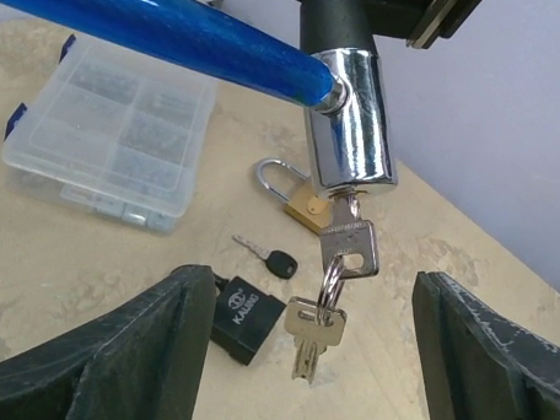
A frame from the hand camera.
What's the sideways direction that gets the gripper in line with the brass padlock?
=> left
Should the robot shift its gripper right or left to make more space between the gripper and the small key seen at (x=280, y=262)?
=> right
